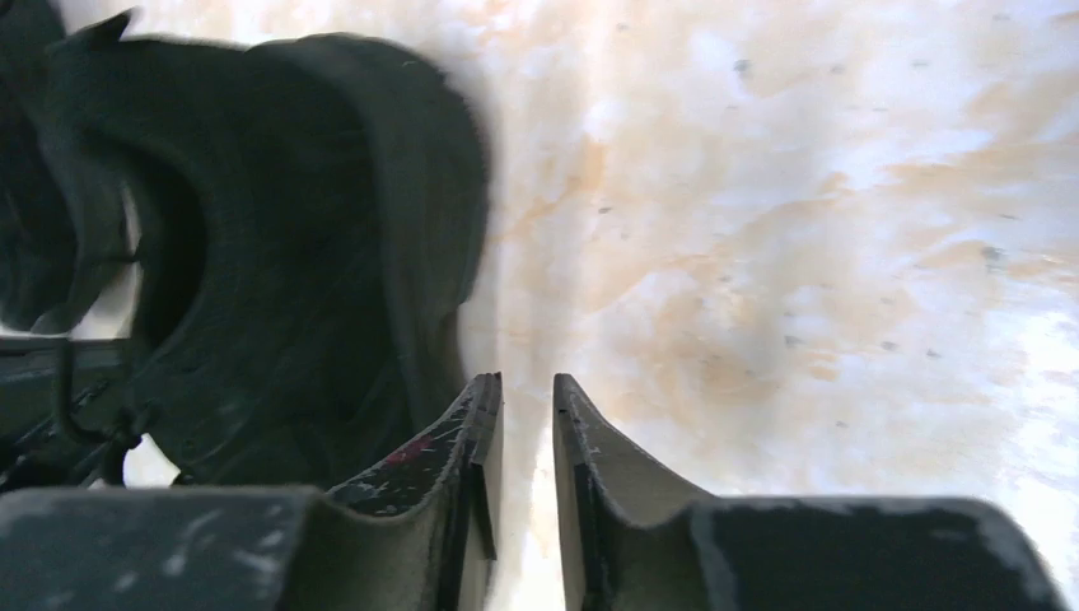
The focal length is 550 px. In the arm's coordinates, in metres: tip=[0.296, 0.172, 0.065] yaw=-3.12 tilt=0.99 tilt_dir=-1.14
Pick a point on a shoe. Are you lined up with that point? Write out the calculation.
Shoe: pixel (304, 181)
Spot straight below the gripper: (604, 367)
Error right in the picture ~ -0.056 m
Error up in the picture ~ 0.056 m
Picture right, in the arm's axes = (cos(yaw), sin(yaw)) = (cos(-3.12), sin(-3.12)) = (-1.000, -0.022)
Picture up, in the arm's axes = (-sin(yaw), cos(yaw)) = (0.022, -1.000)
Move = error right * picture right + error up * picture up = -0.056 * (-1.000, -0.022) + 0.056 * (0.022, -1.000) = (0.057, -0.055) m
New position = tip + move = (0.296, 0.172) + (0.057, -0.055) = (0.353, 0.117) m
Distance to move = sqrt(0.057**2 + (-0.055)**2) = 0.079 m
Lined up (within 0.02 m)? 0.079 >= 0.02, so no
